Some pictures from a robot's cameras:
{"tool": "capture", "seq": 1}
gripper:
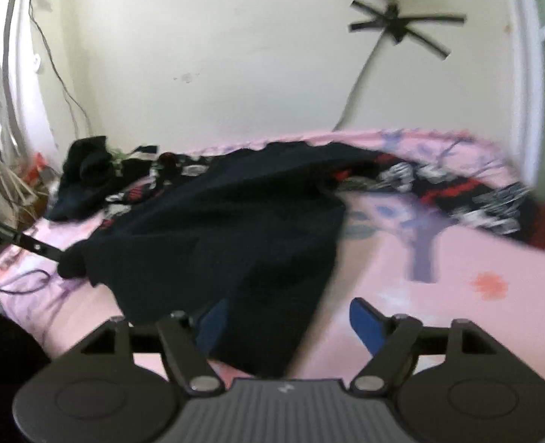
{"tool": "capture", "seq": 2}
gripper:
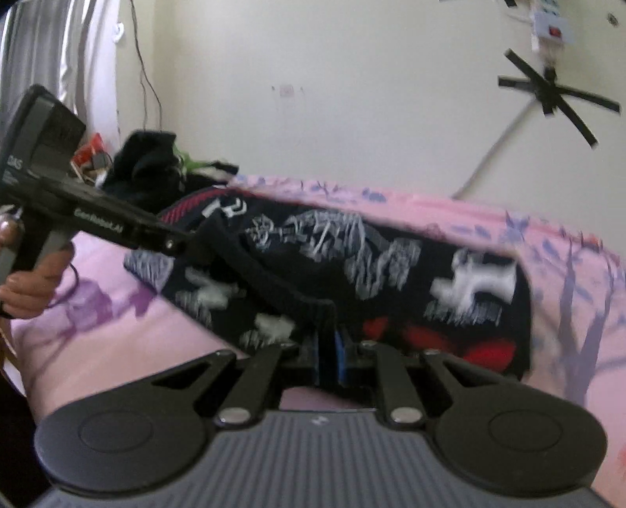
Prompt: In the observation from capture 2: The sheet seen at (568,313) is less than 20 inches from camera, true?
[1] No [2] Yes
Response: [2]

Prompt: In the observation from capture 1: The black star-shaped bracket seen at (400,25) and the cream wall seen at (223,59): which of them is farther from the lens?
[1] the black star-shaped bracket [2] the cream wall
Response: [2]

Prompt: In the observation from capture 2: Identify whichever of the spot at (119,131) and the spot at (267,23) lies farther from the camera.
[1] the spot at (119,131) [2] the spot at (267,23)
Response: [1]

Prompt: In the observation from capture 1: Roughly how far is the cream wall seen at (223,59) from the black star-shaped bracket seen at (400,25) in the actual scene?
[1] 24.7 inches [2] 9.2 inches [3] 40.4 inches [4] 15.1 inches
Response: [4]

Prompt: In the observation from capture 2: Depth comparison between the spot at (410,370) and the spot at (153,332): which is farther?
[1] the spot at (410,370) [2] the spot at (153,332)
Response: [2]

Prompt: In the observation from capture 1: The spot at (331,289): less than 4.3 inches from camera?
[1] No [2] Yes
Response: [1]

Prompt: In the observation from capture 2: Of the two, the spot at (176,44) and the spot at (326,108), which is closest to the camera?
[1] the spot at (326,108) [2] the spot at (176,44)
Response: [1]

